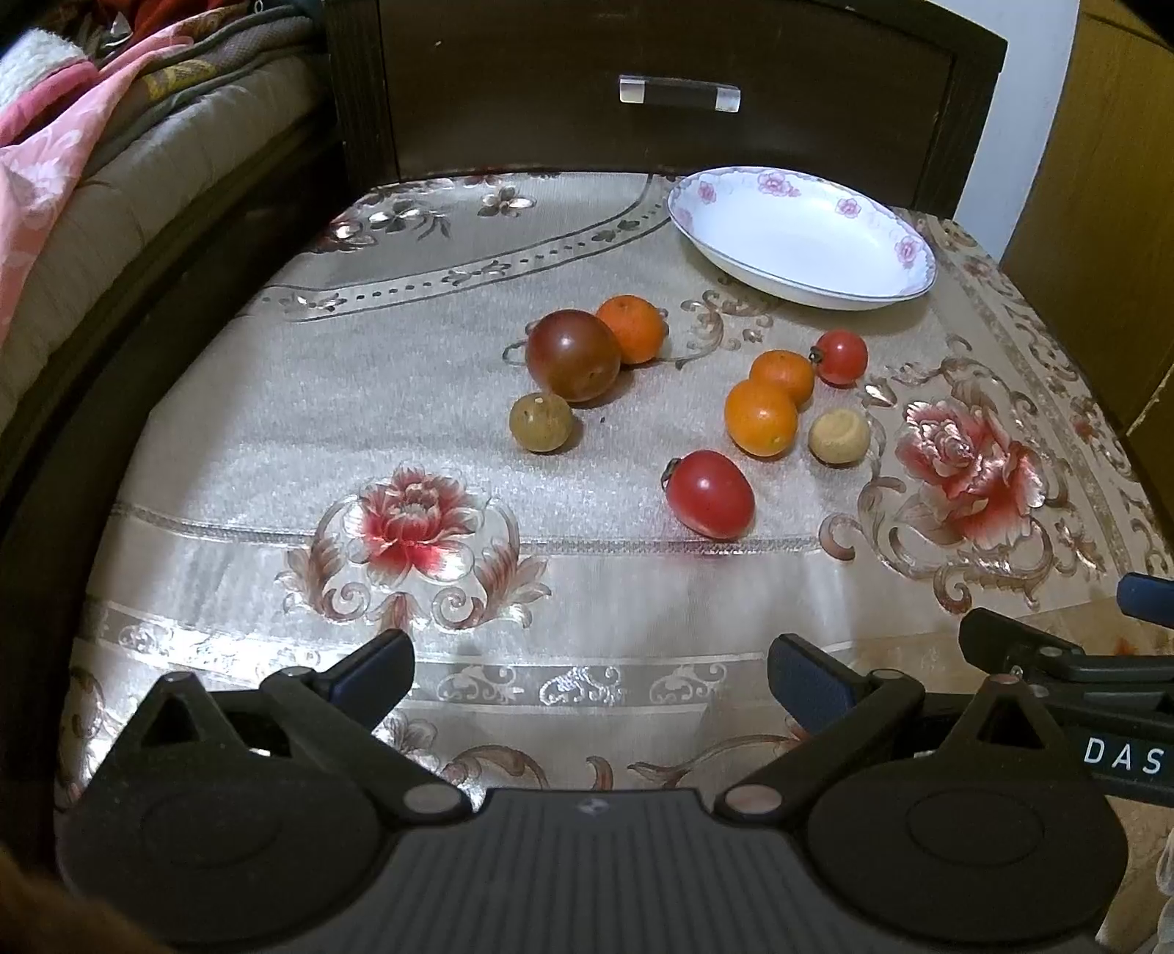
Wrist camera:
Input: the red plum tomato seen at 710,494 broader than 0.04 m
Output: no
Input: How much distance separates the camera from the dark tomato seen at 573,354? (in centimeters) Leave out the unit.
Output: 21.9
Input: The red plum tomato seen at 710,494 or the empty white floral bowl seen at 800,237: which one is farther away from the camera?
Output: empty white floral bowl
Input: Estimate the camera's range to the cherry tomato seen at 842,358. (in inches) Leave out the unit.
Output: 9.6
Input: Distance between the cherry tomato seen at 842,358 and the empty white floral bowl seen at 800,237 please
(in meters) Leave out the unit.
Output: 0.146
